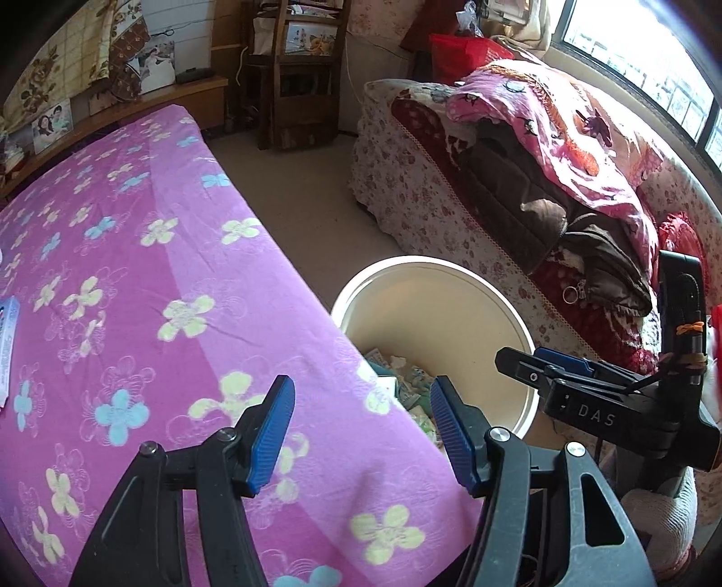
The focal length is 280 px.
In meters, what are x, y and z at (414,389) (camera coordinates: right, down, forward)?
(0.099, 0.143, 0.480)

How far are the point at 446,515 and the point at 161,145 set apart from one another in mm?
557

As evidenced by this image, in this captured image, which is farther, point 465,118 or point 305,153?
point 305,153

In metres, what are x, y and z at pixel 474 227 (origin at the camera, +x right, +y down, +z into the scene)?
(0.258, -0.187, 0.568)

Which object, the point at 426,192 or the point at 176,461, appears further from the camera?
the point at 426,192

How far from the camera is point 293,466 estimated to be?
0.125m

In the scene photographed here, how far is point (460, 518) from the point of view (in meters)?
0.120

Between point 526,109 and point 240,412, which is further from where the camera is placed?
point 526,109

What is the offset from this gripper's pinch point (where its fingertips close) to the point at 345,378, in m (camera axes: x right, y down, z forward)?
(-0.008, 0.005, 0.030)

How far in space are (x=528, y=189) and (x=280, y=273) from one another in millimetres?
508

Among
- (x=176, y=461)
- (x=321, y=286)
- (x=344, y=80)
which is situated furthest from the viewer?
(x=344, y=80)

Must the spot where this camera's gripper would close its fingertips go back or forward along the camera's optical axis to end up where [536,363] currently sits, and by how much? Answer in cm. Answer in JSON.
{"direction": "forward", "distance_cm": 2.0}

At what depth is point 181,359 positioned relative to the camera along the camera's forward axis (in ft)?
0.469

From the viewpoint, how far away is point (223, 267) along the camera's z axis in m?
0.187

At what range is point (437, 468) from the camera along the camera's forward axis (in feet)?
0.452

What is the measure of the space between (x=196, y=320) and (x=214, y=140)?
159.8 cm

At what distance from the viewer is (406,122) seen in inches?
21.39

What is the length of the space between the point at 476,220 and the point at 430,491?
543 millimetres

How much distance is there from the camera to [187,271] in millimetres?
179

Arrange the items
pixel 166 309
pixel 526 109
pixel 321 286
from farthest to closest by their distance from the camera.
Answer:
pixel 321 286
pixel 526 109
pixel 166 309

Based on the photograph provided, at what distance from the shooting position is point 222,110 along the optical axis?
97.7 cm

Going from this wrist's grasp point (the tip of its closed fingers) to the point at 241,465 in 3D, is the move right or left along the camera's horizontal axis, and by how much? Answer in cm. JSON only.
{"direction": "left", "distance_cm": 3.3}

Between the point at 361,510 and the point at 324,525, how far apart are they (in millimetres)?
21

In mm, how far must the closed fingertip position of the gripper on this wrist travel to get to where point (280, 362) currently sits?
54

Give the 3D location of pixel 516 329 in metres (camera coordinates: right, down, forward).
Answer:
(0.210, 0.026, 0.329)

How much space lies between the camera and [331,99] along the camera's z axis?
1.087 metres

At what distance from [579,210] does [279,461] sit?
0.647 meters
